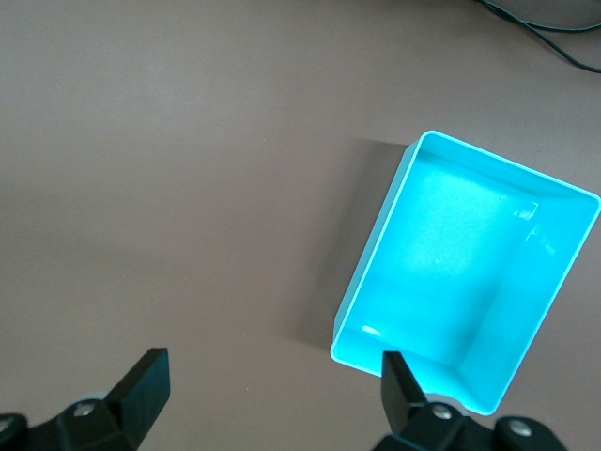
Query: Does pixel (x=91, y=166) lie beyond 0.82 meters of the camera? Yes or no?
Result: no
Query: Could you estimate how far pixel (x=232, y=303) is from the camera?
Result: about 0.586 meters
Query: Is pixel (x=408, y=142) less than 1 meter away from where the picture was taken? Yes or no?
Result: yes
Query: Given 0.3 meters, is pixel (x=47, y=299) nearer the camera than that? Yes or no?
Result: no
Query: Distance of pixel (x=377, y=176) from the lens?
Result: about 0.549 meters
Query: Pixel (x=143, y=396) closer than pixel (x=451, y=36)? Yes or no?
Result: yes
